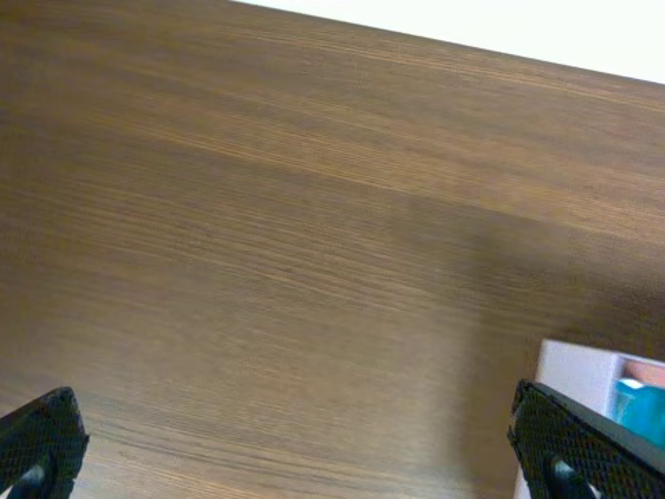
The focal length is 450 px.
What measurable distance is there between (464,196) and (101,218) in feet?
1.08

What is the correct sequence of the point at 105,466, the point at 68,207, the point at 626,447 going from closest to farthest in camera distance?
the point at 626,447 < the point at 105,466 < the point at 68,207

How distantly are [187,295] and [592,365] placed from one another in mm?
321

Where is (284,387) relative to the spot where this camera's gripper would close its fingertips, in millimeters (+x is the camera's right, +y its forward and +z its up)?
(-35, 292, -85)

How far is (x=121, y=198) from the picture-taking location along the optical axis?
0.40m

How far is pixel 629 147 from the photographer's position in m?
0.42

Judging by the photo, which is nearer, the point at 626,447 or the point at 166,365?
the point at 626,447

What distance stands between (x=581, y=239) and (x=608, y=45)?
16.9 cm

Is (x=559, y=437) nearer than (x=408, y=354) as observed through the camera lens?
Yes

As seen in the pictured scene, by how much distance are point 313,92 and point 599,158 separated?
0.875 feet

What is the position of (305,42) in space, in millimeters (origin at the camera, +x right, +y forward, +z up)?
(-26, 424, 196)

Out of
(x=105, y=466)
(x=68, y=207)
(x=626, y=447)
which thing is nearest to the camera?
(x=626, y=447)

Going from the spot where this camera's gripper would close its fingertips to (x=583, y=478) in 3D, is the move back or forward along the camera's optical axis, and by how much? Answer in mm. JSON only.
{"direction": "back", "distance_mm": 19}

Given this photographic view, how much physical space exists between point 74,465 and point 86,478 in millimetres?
358

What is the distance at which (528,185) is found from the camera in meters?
0.42

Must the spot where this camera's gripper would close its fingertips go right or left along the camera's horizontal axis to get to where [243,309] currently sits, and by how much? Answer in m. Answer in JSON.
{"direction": "left", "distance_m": 0.072}

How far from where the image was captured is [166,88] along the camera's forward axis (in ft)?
1.36

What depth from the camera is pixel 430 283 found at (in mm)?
402

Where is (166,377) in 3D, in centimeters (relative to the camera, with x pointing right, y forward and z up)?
(-14.5, 38.4, -11.2)

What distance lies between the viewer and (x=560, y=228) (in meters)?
0.41

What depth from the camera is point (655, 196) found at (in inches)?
16.49

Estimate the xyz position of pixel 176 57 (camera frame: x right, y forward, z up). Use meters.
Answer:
(-0.149, 0.418, 0.183)

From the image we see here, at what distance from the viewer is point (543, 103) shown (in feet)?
1.40

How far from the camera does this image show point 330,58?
0.42 m

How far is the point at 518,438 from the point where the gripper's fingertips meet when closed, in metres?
0.05

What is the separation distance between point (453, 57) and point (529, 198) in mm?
149

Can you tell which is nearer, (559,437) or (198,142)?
(559,437)
